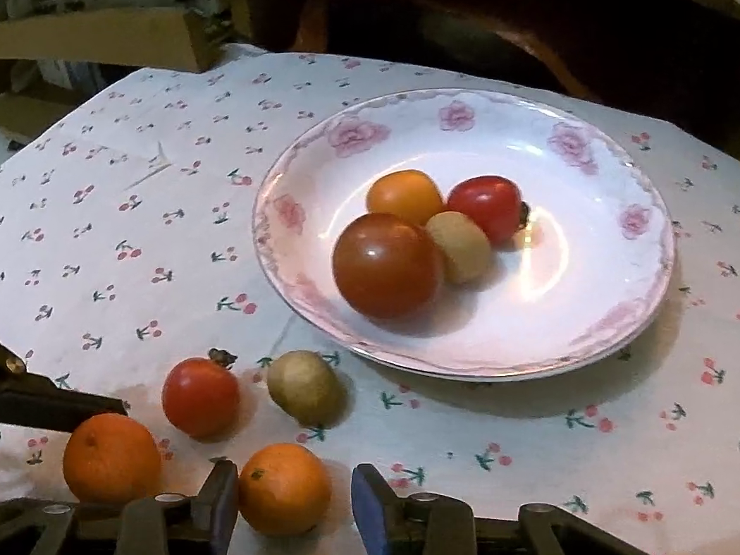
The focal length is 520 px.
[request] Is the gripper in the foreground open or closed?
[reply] The gripper is open, with its two fingers apart.
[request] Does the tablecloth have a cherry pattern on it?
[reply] Yes, the tablecloth is printed with small red cherries and green leaves.
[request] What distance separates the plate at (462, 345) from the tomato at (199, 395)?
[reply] 4.0 inches
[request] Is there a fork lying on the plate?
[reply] No, there isn't.
